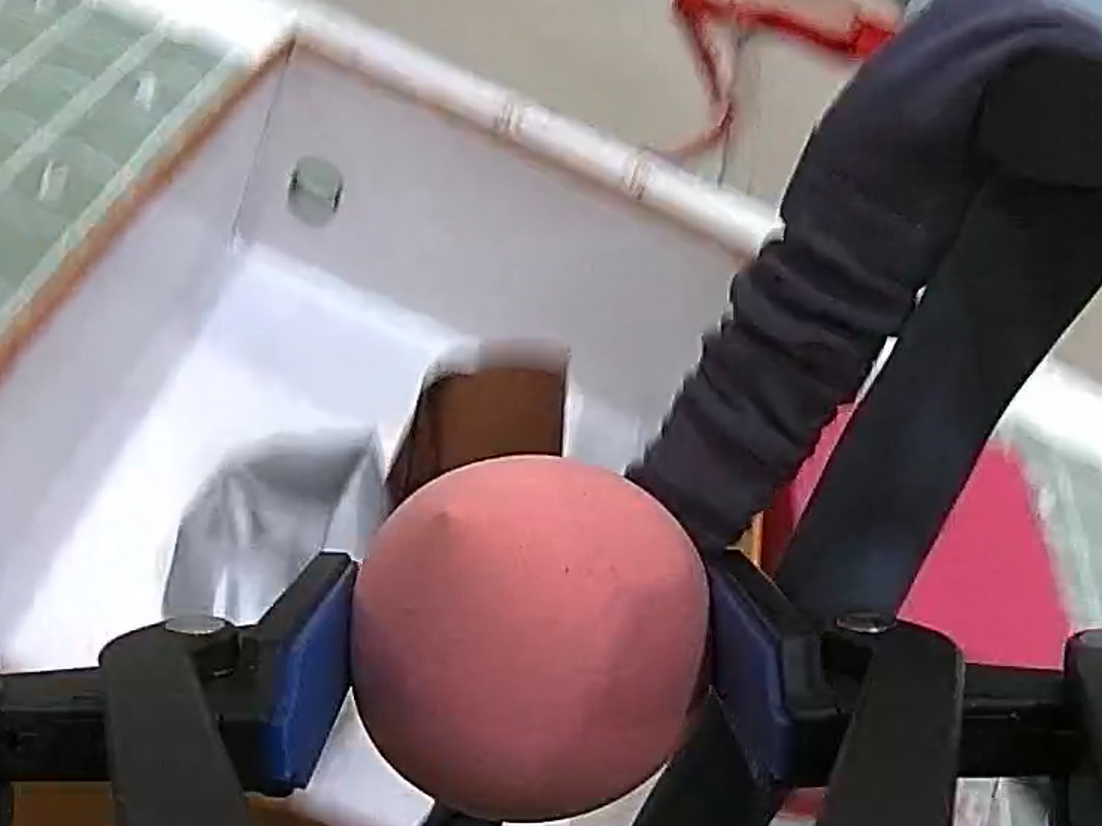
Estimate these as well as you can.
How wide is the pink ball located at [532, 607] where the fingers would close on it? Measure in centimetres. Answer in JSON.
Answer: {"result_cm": 4.0}
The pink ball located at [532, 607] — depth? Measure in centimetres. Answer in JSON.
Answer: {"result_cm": 11.6}
